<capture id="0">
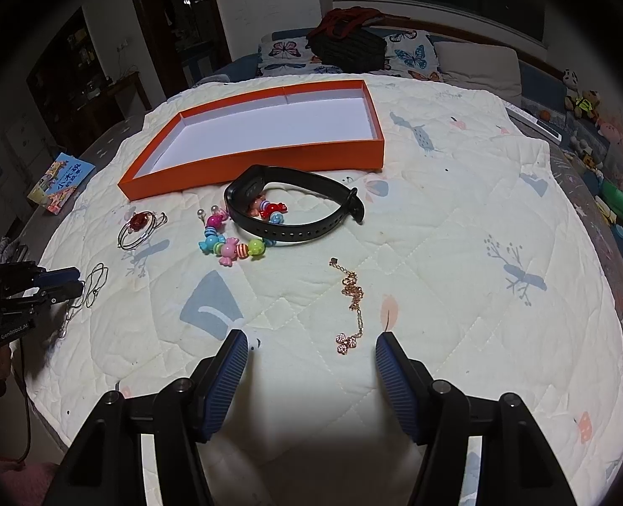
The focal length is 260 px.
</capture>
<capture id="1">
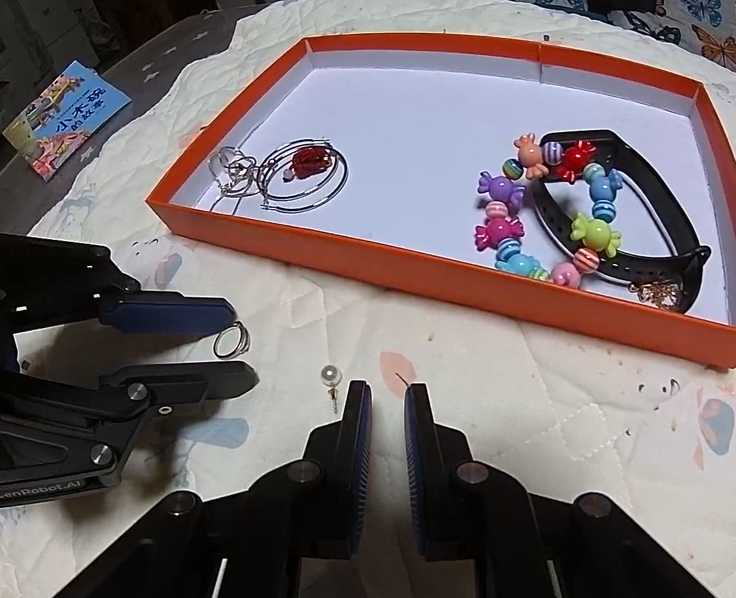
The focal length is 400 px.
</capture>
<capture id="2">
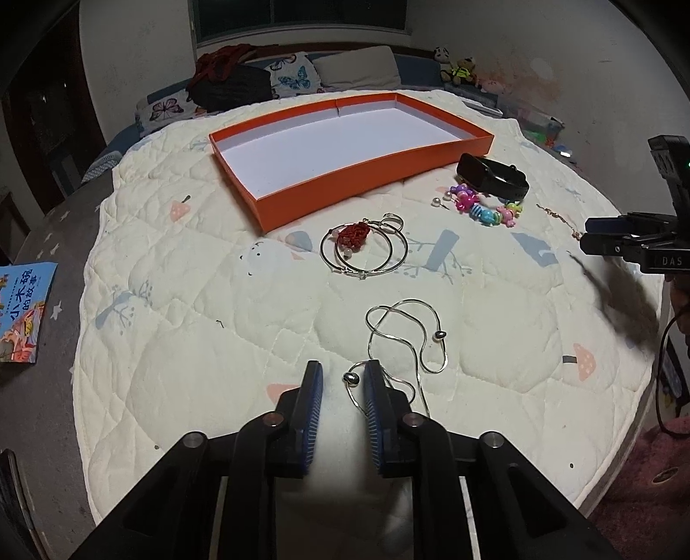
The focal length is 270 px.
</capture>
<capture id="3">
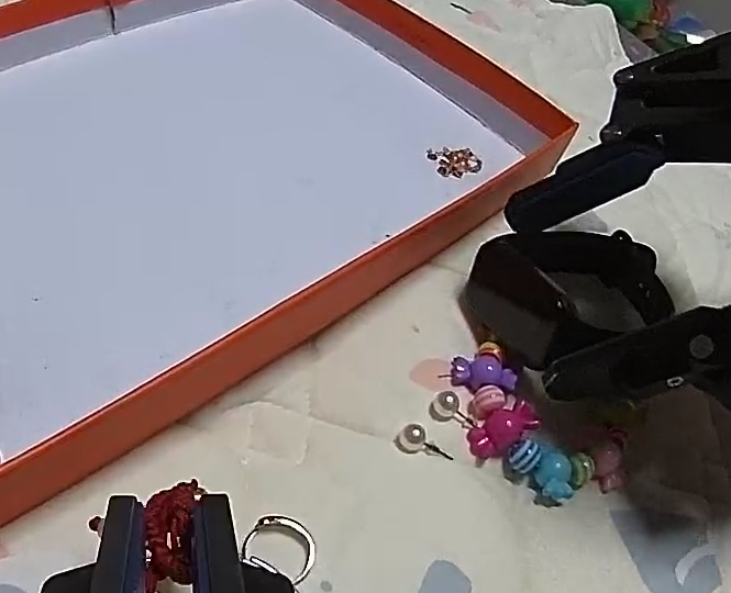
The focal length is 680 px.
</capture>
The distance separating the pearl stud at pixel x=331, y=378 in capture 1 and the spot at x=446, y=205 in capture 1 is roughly 95 millimeters.
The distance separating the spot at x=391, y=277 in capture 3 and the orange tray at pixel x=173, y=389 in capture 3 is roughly 89 millimeters.
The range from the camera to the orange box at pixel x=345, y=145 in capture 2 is 275 millimeters.
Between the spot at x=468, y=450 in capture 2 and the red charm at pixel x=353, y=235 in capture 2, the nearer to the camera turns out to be the spot at x=468, y=450 in capture 2.
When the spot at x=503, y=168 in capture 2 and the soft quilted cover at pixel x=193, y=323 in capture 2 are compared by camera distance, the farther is the spot at x=503, y=168 in capture 2.
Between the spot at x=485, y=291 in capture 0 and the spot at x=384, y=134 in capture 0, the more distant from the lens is the spot at x=384, y=134 in capture 0.
